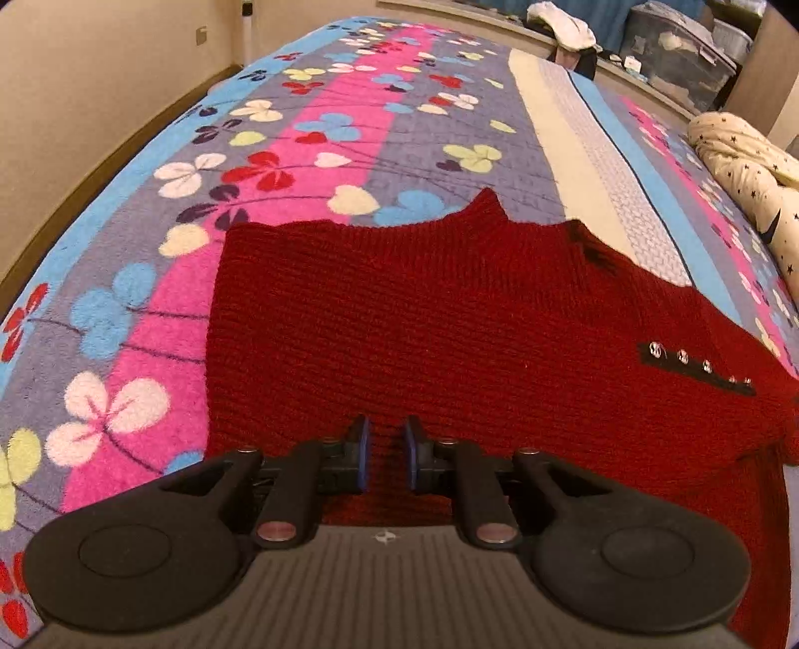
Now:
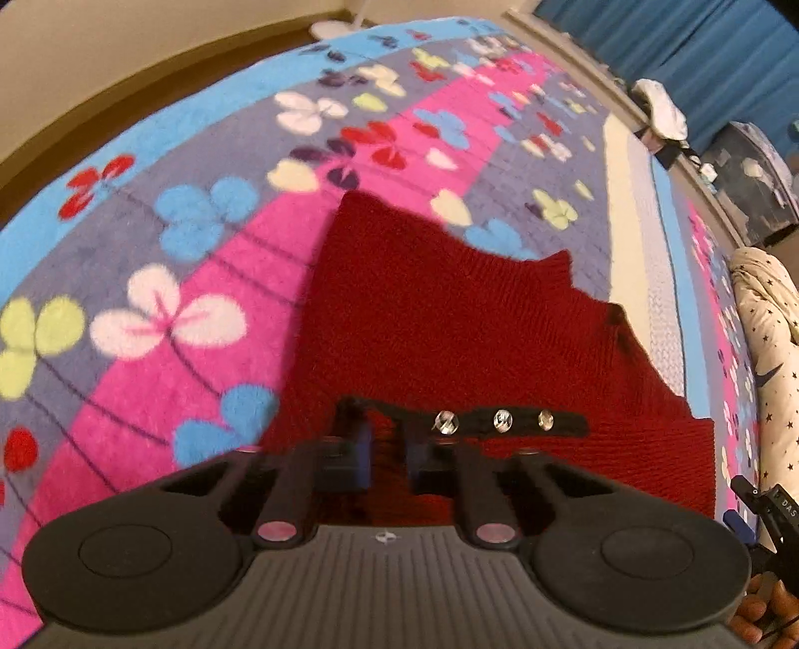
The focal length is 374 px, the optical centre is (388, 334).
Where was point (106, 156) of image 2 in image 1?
[26, 294]
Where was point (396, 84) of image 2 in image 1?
[270, 111]
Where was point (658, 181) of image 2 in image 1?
[585, 92]
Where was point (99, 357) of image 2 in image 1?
[58, 472]
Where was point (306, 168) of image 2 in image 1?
[194, 226]
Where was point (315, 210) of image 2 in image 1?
[210, 262]
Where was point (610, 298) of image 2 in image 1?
[567, 218]
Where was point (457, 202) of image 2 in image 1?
[358, 193]
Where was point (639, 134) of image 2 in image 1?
[552, 57]
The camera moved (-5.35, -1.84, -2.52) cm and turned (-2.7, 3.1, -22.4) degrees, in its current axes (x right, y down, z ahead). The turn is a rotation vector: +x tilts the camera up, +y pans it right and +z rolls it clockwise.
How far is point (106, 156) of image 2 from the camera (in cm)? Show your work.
Same point in image 1: (26, 294)
Lens distortion: too large to triangulate
Depth ≈ 19.7 cm
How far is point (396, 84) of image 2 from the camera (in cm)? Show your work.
Same point in image 1: (270, 111)
Lens distortion: too large to triangulate
Depth ≈ 38.2 cm
